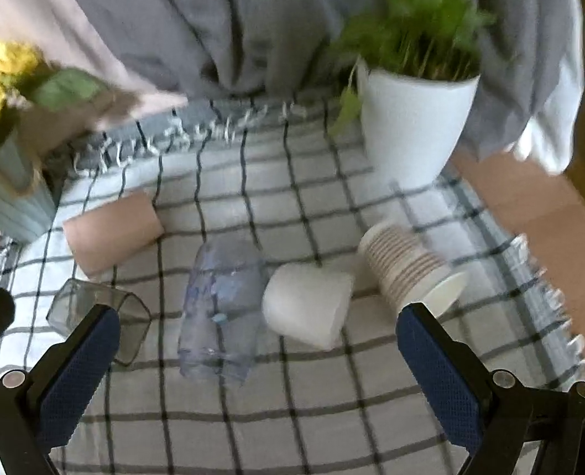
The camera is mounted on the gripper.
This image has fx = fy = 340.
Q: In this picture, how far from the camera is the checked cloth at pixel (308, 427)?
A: From the viewpoint of this photo, the checked cloth at pixel (308, 427) is 25.7 centimetres away.
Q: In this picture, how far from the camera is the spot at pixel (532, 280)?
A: From the viewpoint of this photo, the spot at pixel (532, 280) is 30.8 centimetres away.
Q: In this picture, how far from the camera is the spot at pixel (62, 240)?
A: From the viewpoint of this photo, the spot at pixel (62, 240) is 39.2 centimetres away.
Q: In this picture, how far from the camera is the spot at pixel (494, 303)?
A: From the viewpoint of this photo, the spot at pixel (494, 303) is 30.3 centimetres away.
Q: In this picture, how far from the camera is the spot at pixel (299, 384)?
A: From the viewpoint of this photo, the spot at pixel (299, 384) is 28.1 centimetres away.
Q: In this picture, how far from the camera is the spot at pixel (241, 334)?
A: From the viewpoint of this photo, the spot at pixel (241, 334) is 25.6 centimetres away.
